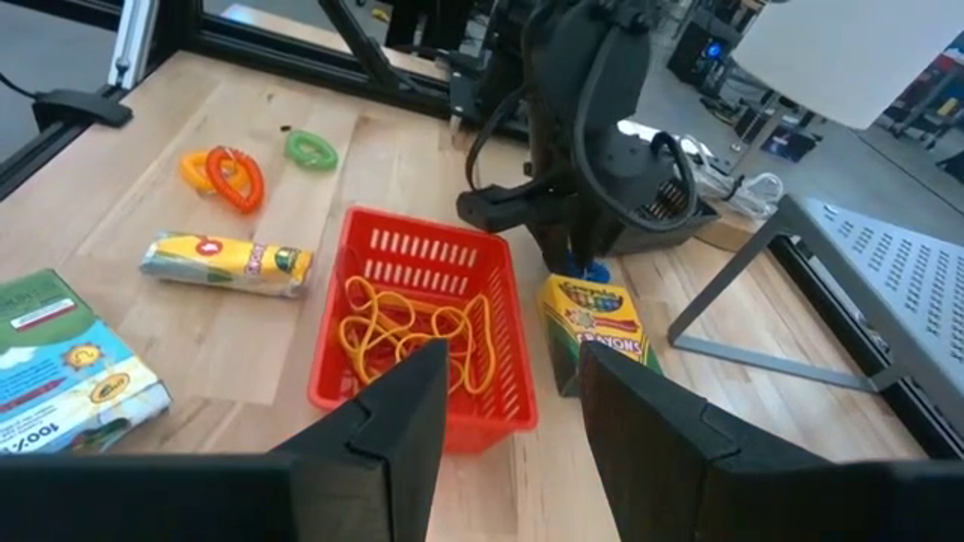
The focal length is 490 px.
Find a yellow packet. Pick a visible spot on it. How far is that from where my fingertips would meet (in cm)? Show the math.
Where the fingertips would meet: pixel (523, 357), depth ≈ 10.9 cm
Yellow packet: pixel (213, 261), depth ≈ 30.0 cm
Forward = object depth - fingertip depth = 30.0 - 10.9 = 19.1 cm
Right of the fingertips ≈ -17.2 cm
Down from the fingertips ≈ -2.7 cm
Distance = √(forward² + right² + down²) = √(19.1² + (-17.2)² + (-2.7)²) = 25.8 cm
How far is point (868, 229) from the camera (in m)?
0.318
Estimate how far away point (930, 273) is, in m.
0.294
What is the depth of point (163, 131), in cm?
41.7
